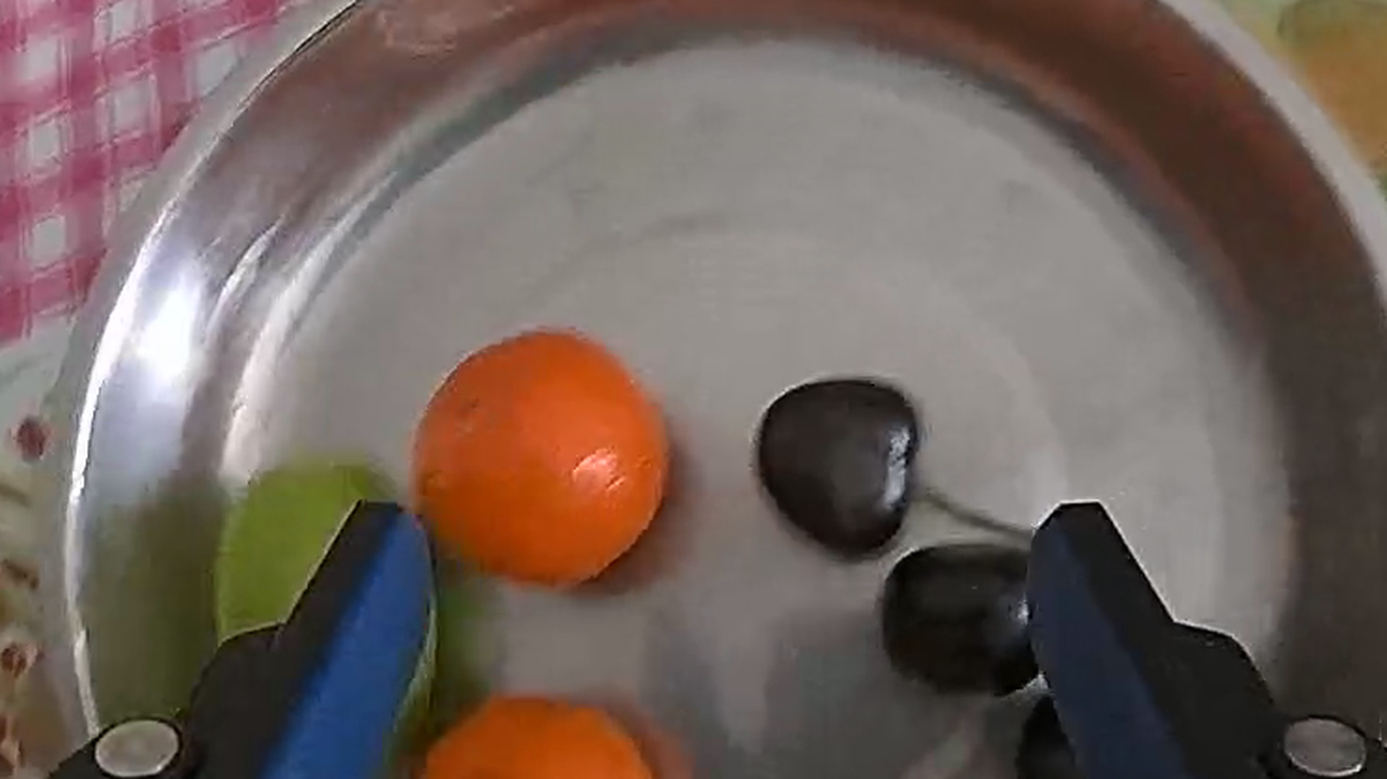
- Jaw opening for the tangerine at [543, 450] (metres)? Round it.
- 0.04 metres
- please estimate depth for the steel bowl
[a] 0.78 metres [b] 1.48 metres [c] 0.22 metres [d] 0.41 metres
- c
